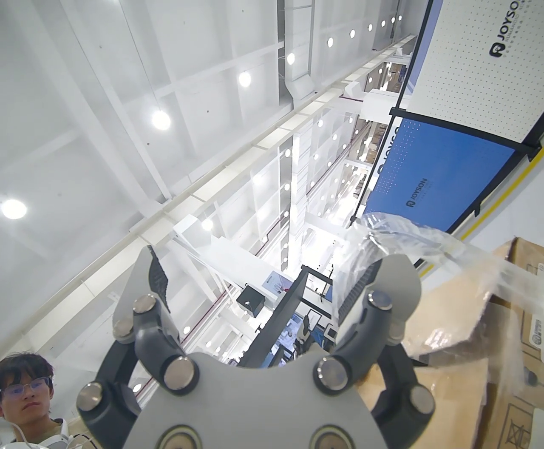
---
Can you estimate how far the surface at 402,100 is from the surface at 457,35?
54 cm.
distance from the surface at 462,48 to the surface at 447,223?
157 cm.
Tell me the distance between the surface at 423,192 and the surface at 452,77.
104 cm.
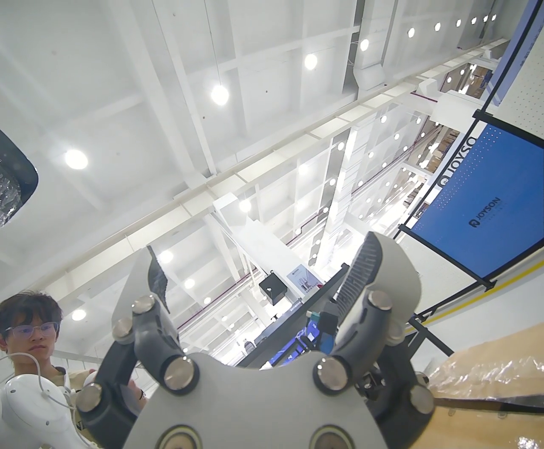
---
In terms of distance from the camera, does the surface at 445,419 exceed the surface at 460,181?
No.
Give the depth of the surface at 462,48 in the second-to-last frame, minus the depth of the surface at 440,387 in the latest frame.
99 cm.
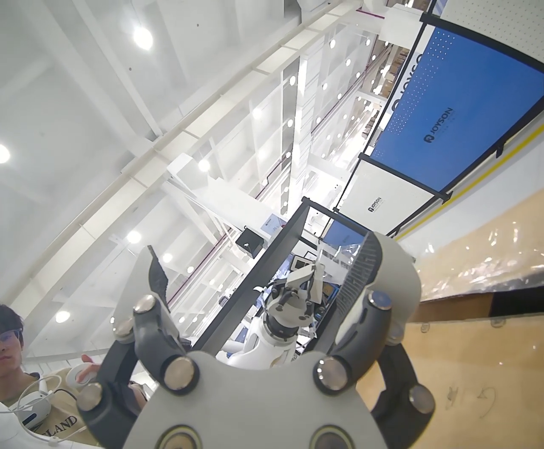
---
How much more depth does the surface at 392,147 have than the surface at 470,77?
81 cm.
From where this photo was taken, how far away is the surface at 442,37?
129 cm.
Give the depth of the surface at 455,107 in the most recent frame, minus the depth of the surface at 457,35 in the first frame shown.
34 cm.
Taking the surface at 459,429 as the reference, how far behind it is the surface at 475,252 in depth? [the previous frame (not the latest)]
176 cm.
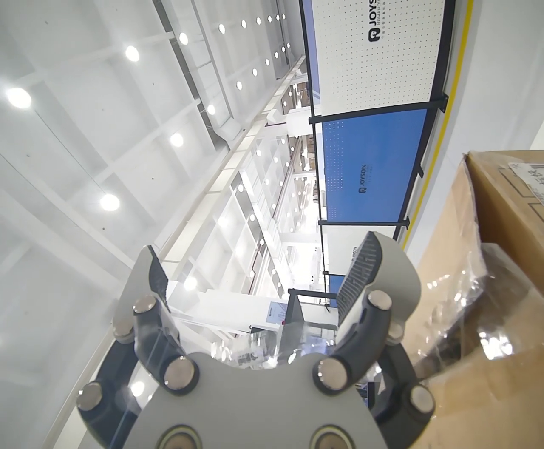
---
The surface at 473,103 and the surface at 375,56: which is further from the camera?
The surface at 375,56.
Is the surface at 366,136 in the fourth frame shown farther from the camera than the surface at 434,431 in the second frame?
Yes.
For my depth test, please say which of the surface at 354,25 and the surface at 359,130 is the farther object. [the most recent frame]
The surface at 359,130.
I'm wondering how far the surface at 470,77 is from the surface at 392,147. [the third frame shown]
87 cm.
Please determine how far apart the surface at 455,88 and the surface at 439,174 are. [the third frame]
88 cm.
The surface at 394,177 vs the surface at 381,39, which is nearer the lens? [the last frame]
The surface at 381,39.
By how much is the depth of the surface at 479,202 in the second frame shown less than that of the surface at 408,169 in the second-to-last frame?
54 cm.
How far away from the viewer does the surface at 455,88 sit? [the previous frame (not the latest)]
148 cm.
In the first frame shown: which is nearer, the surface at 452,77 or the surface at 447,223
The surface at 452,77.
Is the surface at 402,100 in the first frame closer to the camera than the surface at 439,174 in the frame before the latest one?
Yes.
